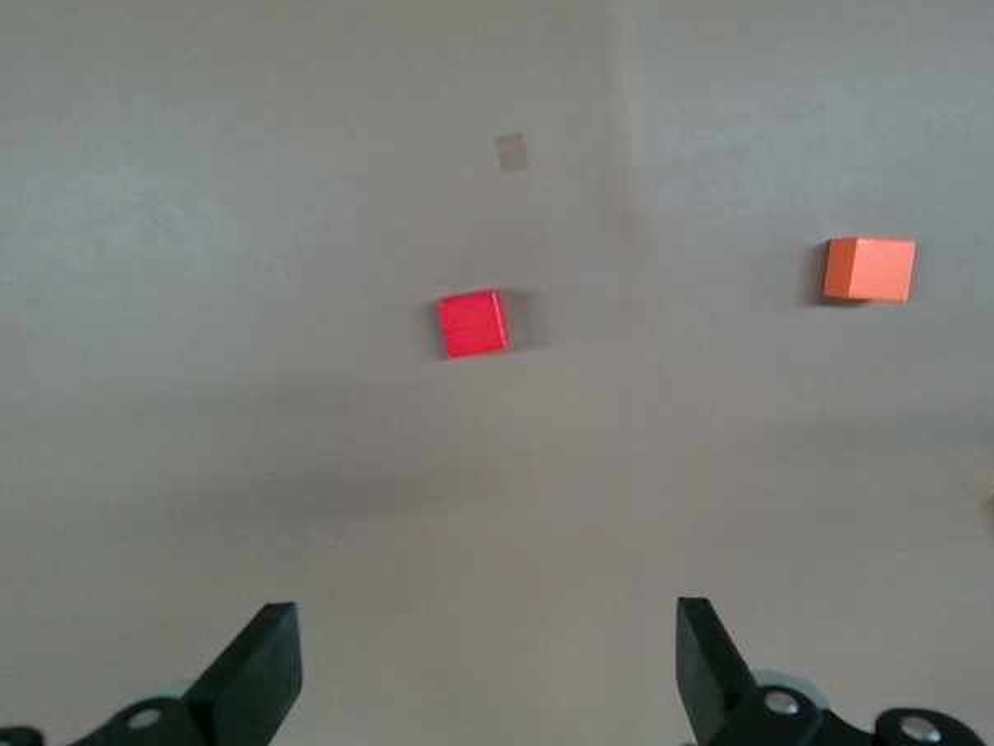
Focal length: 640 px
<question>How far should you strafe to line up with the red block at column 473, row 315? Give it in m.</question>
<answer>left: 0.038</answer>
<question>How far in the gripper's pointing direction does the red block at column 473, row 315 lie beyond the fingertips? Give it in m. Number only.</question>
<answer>0.367</answer>
